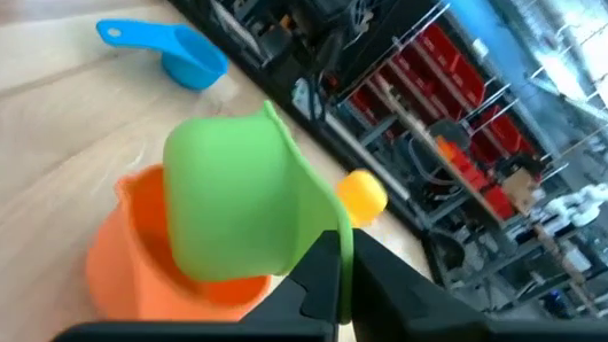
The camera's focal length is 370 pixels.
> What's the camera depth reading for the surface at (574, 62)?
4.0 meters.
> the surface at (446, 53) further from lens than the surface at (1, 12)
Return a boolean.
true
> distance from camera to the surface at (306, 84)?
Roughly 0.6 meters from the viewpoint.
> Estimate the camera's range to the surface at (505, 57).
I'd estimate 4.1 meters.
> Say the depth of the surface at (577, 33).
Maybe 3.9 meters.
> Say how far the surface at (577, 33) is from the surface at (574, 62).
Around 0.3 meters.
